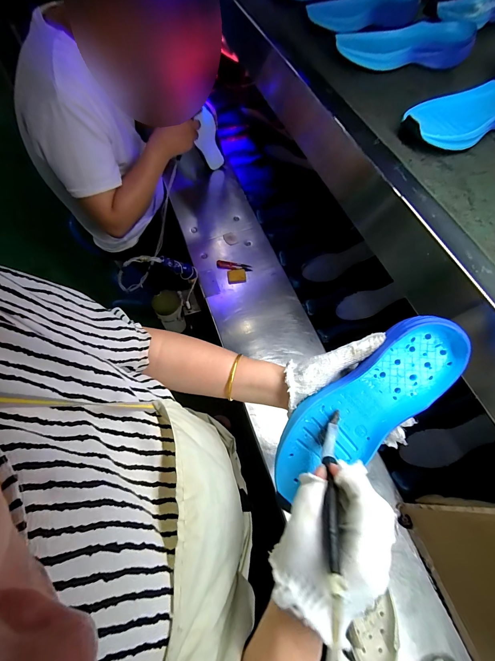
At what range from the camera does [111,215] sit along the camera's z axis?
74.3cm

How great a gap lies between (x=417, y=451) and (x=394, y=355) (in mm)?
490

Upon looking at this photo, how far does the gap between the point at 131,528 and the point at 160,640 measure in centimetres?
6.3

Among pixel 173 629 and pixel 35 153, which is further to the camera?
pixel 35 153

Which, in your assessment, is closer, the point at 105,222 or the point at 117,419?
the point at 117,419

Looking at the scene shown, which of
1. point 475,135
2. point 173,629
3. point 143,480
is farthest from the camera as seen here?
point 475,135

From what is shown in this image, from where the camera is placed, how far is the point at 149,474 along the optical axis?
0.237m

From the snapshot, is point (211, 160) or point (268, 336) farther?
point (211, 160)

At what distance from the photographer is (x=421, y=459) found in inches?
26.44

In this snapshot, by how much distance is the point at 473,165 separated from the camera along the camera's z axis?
0.424m

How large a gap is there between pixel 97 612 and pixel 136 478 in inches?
3.25

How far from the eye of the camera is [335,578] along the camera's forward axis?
20.5 cm

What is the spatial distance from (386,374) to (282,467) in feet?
0.520

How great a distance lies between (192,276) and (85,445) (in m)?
0.661

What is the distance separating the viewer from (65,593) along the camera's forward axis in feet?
0.490

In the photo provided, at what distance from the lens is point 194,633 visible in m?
0.203

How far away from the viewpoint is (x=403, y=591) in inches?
21.45

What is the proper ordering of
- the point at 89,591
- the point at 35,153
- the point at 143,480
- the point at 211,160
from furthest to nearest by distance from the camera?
1. the point at 211,160
2. the point at 35,153
3. the point at 143,480
4. the point at 89,591

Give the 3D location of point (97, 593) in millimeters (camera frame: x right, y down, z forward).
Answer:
(-80, 139, 156)

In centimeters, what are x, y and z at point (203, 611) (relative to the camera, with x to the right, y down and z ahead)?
(-3.2, 20.6, 21.6)

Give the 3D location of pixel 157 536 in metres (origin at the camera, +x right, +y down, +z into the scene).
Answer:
(-0.063, 0.144, 0.206)

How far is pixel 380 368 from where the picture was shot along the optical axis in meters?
0.326

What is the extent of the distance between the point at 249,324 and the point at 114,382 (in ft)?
1.768
